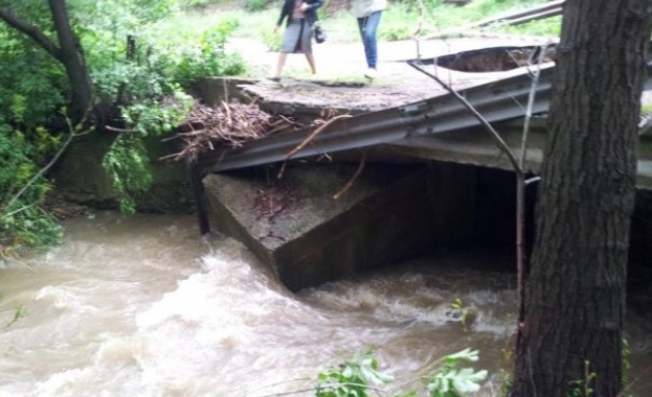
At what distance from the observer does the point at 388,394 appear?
512cm

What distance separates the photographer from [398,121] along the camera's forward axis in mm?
6355

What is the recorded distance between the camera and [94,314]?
695 cm

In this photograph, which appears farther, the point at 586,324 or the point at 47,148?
the point at 47,148

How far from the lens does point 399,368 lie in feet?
19.2

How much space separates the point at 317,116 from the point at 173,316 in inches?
101

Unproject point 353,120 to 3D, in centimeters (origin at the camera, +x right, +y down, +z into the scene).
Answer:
(26, -76, 671)

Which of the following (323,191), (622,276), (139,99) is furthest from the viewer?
(139,99)

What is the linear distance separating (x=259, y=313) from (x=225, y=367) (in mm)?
990

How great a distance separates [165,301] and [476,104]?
374 centimetres

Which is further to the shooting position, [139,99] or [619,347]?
[139,99]

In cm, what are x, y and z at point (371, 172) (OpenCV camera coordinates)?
(50, -28, 759)

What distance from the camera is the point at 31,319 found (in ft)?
22.5

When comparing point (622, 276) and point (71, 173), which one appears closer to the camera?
point (622, 276)

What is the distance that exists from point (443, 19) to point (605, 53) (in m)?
11.0

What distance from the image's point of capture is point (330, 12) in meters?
17.8

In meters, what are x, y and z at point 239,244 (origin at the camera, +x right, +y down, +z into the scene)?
(-1.06, 0.57, 8.42)

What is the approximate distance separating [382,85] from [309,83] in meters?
1.03

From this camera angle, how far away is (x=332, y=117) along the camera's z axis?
23.1 ft

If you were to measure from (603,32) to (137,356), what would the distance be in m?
4.69

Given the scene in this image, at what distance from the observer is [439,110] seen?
6031 mm

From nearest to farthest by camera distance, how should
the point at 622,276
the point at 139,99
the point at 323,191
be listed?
1. the point at 622,276
2. the point at 323,191
3. the point at 139,99

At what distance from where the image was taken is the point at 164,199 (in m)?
9.73
